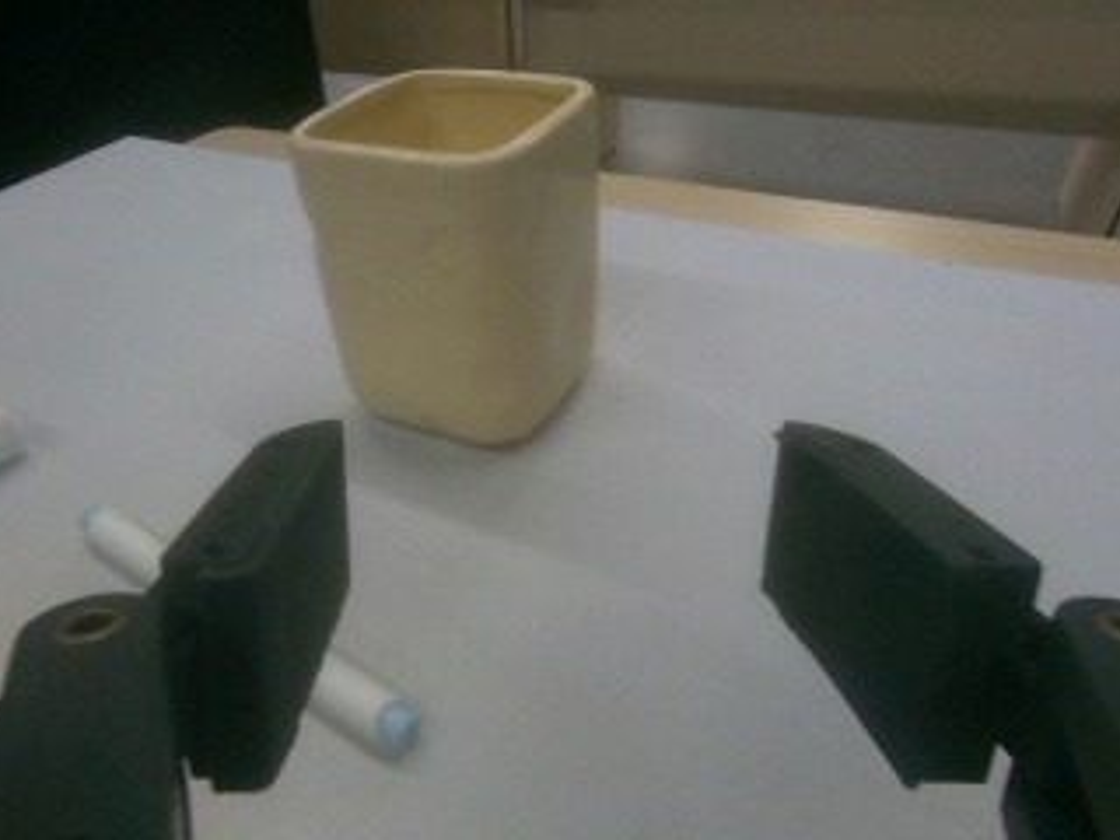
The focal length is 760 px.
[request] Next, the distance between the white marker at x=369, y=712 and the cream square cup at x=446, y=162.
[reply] 151 mm
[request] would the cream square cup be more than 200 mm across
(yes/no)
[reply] no
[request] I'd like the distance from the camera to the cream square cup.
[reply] 217 mm
